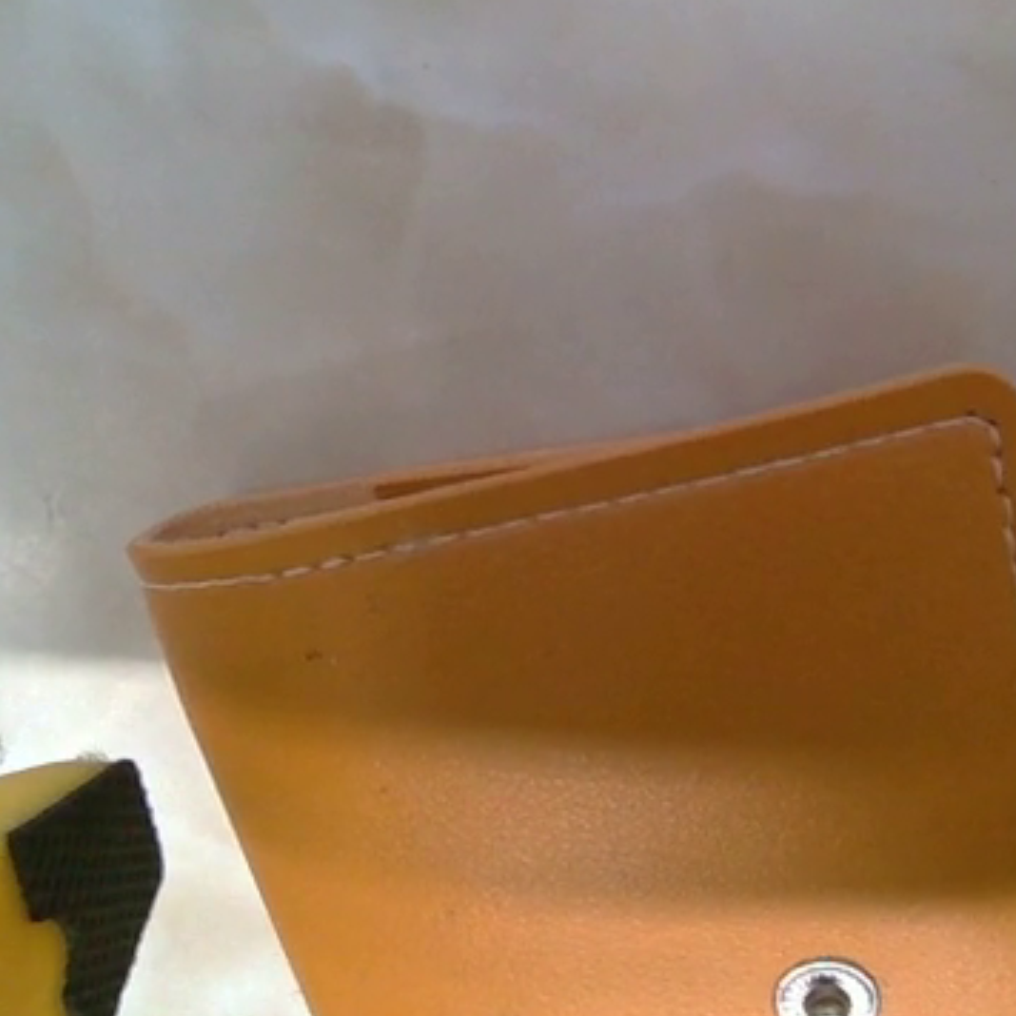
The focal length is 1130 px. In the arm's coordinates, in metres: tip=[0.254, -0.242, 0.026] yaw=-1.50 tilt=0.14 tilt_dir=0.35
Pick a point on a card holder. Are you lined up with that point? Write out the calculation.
Card holder: pixel (637, 694)
Spot straight below the gripper: (684, 827)
Error right in the picture ~ -0.003 m
Error up in the picture ~ 0.014 m
Picture right, in the arm's axes = (cos(yaw), sin(yaw)) = (cos(-1.50), sin(-1.50)) = (0.071, -0.997)
Picture up, in the arm's axes = (-sin(yaw), cos(yaw)) = (0.997, 0.071)
Move = error right * picture right + error up * picture up = -0.003 * (0.071, -0.997) + 0.014 * (0.997, 0.071) = (0.014, 0.004) m
Goal = tip + move = (0.254, -0.242) + (0.014, 0.004) = (0.268, -0.238) m
Distance to move = sqrt(0.014**2 + 0.004**2) = 0.015 m
Lined up (within 0.02 m)? 0.015 < 0.02, so yes
